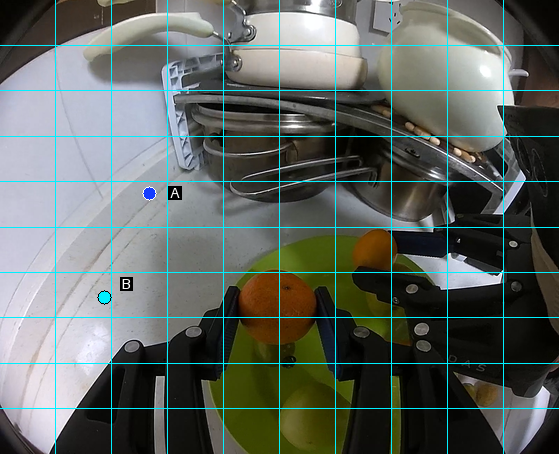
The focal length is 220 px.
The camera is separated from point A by 0.252 meters.
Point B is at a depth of 0.167 meters.
